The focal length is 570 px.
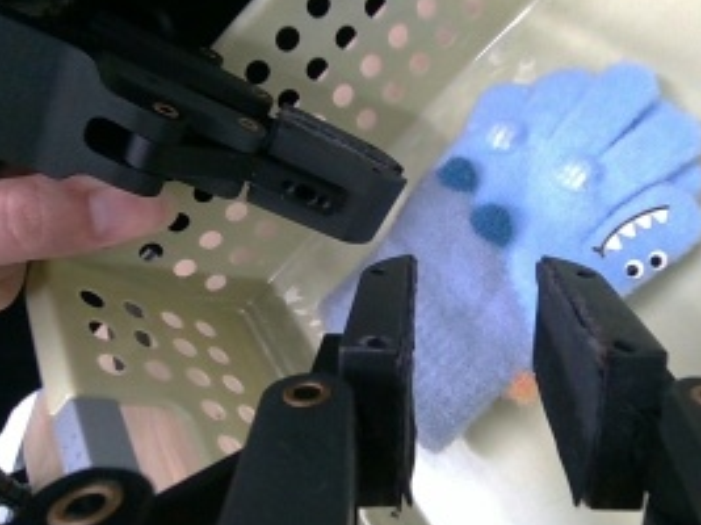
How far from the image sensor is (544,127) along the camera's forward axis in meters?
0.183

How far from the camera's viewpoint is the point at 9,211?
0.138 m

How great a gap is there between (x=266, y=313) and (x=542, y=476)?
0.457 ft

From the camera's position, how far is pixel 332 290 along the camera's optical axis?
0.238 metres

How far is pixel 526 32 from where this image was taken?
229 mm

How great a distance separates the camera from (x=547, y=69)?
21.6 centimetres

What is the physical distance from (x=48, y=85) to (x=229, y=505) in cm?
9.9

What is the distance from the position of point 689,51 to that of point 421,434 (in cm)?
15.8

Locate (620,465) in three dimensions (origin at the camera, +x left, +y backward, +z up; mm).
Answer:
(-35, -71, -27)

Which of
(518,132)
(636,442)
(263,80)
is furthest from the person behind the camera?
(263,80)

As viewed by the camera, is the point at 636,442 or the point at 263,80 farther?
the point at 263,80

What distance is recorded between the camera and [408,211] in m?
0.188

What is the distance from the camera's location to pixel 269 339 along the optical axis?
254 millimetres

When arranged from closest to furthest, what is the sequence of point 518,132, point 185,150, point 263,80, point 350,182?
point 185,150 → point 350,182 → point 518,132 → point 263,80

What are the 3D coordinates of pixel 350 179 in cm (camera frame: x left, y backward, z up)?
(0.0, -15.6, 2.2)

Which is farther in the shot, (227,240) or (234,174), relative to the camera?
(227,240)

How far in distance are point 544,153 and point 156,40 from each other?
0.121 meters

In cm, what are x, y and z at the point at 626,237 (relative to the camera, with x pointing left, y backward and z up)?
(-8.0, -15.7, 0.7)

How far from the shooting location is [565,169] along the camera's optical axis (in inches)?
6.68

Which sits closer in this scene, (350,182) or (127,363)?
(350,182)

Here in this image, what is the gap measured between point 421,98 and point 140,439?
0.165 metres

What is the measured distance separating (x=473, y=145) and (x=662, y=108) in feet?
0.200

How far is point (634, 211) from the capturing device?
0.158 metres
